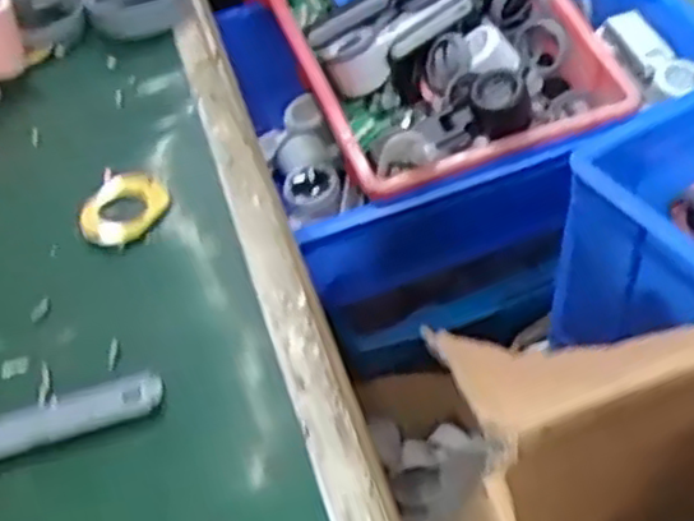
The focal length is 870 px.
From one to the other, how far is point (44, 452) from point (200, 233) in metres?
0.114

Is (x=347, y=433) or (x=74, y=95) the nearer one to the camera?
(x=347, y=433)

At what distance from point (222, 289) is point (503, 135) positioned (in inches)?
19.72

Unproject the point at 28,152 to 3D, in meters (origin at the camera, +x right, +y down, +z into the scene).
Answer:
(-0.156, -0.053, 0.444)

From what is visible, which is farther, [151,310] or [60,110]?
[60,110]

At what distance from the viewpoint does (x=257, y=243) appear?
1.252ft

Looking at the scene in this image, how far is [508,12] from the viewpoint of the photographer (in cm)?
90.5

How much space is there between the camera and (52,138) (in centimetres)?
45.2

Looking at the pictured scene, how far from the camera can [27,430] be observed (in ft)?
1.059

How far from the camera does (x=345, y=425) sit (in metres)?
0.314

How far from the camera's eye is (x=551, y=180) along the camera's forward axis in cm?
84.4

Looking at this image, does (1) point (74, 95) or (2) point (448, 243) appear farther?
(2) point (448, 243)

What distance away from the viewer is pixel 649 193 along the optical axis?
76.1cm

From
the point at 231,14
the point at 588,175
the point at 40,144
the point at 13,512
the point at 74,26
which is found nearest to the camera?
the point at 13,512

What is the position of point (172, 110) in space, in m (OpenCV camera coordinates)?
(-0.090, -0.078, 0.462)

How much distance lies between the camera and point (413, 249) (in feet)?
2.794

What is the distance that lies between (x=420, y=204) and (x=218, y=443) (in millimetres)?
517

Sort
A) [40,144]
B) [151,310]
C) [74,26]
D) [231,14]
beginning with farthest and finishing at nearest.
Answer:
[231,14] → [74,26] → [40,144] → [151,310]

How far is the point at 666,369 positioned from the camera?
323 mm

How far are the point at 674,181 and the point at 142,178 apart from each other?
1.720ft

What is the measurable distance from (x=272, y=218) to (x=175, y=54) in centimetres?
15.0

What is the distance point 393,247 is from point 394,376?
0.137 metres

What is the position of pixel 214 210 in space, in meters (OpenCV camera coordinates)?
(-0.060, -0.023, 0.404)
